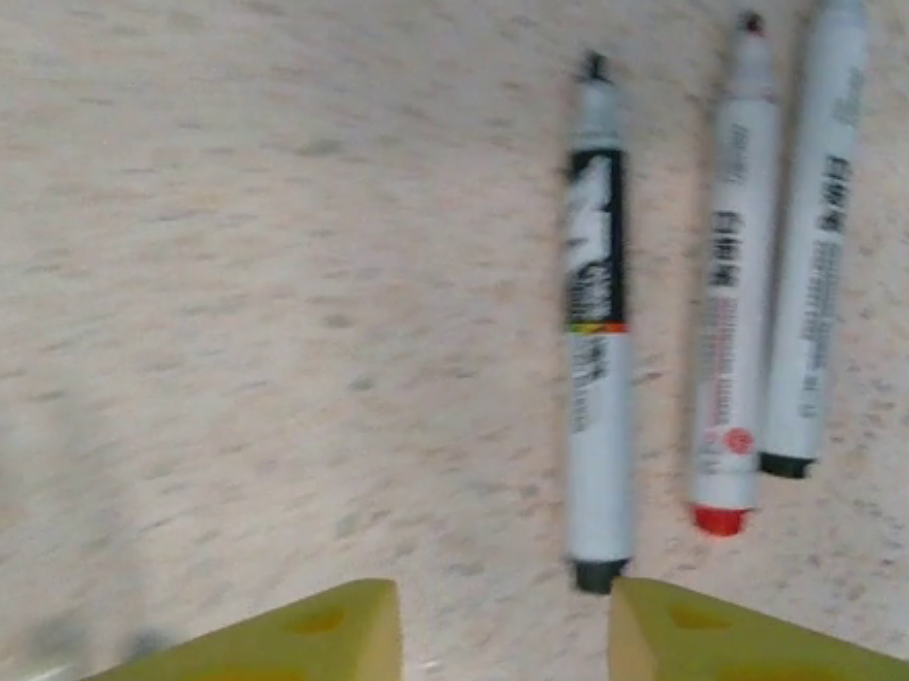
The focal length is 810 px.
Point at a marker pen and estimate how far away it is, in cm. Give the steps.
Pixel: (835, 52)
Endpoints: (790, 201), (846, 208)
Span in pixels = √((846 - 790)² + (208 - 201)²) = 56 px
Physical span ≈ 1.4 cm
Distance = focal length · physical span / span in pixels = 810 · 1.4 / 56 = 20.2 cm
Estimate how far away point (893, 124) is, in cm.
21.5
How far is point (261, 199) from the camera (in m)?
0.206
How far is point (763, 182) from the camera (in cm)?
19.6
